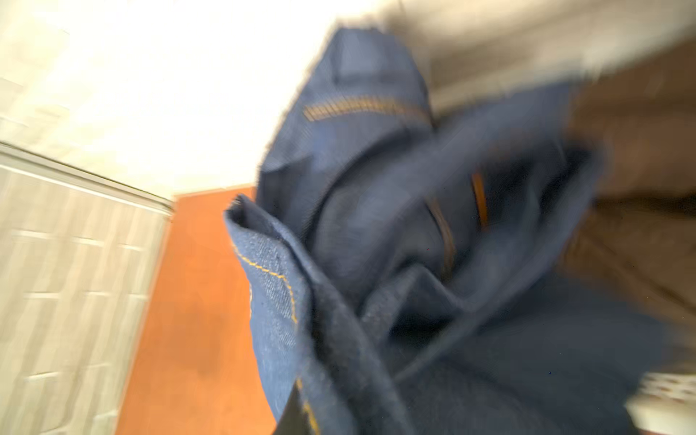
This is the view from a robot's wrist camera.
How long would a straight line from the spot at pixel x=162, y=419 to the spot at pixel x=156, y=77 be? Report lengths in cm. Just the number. 59.7
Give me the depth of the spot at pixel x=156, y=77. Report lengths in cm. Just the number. 29.1
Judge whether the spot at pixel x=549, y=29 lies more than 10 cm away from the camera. Yes.
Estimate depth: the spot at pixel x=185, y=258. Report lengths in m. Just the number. 0.579
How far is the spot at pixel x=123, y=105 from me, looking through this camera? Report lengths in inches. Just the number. 13.6
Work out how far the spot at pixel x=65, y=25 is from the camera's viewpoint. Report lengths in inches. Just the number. 9.4
